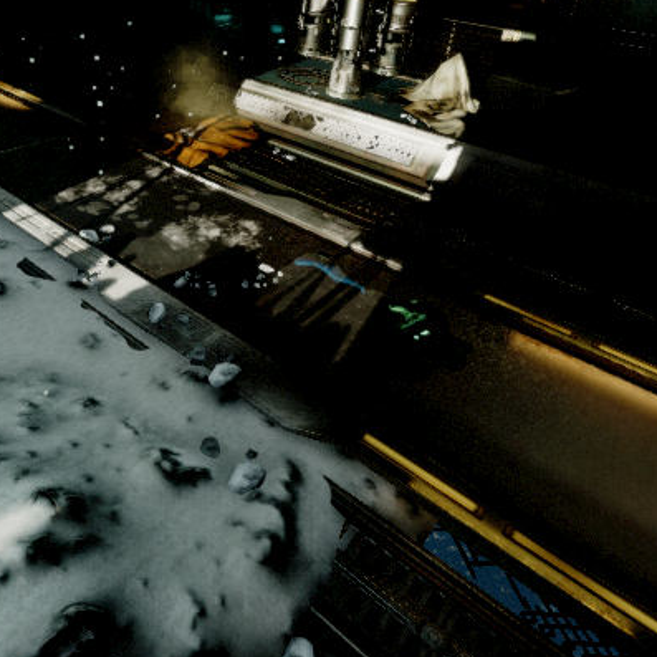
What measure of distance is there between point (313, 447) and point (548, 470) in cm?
120

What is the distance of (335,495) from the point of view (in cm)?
260

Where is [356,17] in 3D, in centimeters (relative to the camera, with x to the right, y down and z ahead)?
(30, -348, 566)

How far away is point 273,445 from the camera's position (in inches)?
108

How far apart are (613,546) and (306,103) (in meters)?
5.22

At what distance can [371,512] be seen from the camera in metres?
2.57

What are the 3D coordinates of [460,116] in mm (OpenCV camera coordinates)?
(1432, -2363, 5886)

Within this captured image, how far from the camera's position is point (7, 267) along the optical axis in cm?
346

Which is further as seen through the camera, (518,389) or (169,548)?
(518,389)

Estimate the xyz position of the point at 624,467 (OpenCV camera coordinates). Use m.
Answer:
(1.50, 0.69, 3.10)

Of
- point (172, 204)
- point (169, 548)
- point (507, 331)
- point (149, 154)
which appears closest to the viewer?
point (169, 548)

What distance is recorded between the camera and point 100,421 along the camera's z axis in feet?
8.11

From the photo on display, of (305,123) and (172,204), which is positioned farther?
(305,123)

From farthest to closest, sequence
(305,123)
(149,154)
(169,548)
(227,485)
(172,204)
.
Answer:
(305,123) > (149,154) > (172,204) > (227,485) > (169,548)

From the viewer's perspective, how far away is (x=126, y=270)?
3.64 m

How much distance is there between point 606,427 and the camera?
3297 mm

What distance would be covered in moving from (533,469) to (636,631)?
2.47 ft

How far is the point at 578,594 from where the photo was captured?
2.46m

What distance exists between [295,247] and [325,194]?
105 centimetres

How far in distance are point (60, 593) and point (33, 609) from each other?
9cm

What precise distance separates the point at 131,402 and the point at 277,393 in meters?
0.79

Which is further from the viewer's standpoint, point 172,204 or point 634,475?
point 172,204

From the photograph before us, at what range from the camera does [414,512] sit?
269 centimetres
